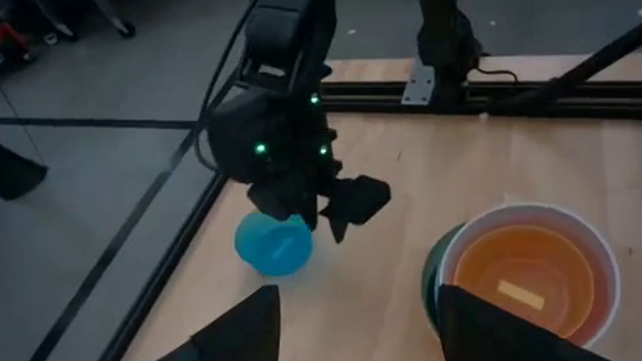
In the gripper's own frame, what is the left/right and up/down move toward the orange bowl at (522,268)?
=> 7.5 inches to the right / 4.8 inches down
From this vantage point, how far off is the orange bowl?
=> 16.7 inches
